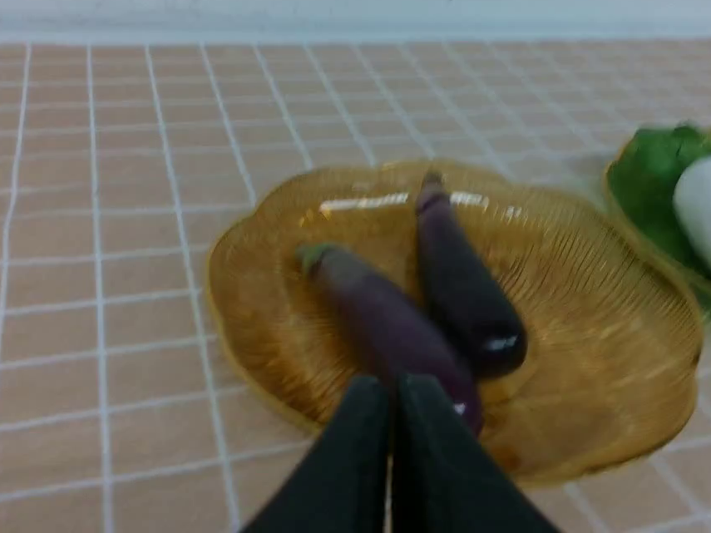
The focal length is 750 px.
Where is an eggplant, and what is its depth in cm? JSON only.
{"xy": [398, 344], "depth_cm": 33.1}
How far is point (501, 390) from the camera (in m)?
0.364
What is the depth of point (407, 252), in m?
0.444
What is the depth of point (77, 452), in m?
0.316
